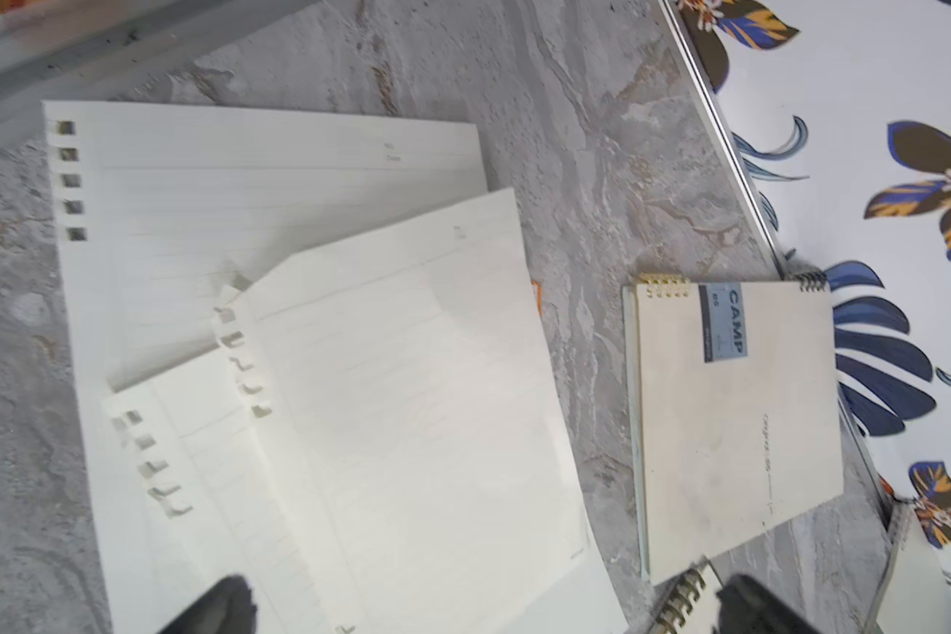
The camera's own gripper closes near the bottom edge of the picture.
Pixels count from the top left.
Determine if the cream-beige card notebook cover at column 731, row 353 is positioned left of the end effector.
no
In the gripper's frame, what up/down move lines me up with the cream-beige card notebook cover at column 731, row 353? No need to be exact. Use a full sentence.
The gripper's vertical error to the cream-beige card notebook cover at column 731, row 353, expressed in its own frame, is 10 cm down.
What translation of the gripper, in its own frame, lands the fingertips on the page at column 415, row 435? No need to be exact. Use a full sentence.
Using the gripper's own axes, the move from the fingertips to the page at column 415, row 435 is 4 cm left, 6 cm down and 13 cm forward.
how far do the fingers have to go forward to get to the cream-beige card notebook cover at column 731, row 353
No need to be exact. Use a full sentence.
For the fingertips to be even with the cream-beige card notebook cover at column 731, row 353, the arm must advance 27 cm.
